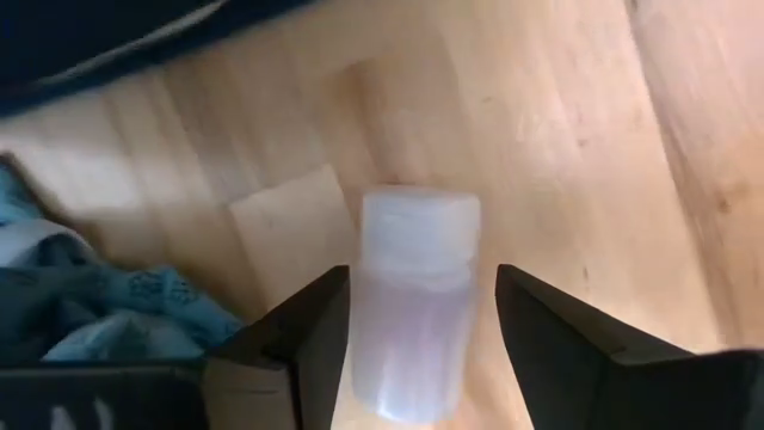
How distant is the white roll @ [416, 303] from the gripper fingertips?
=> 1.0 cm.
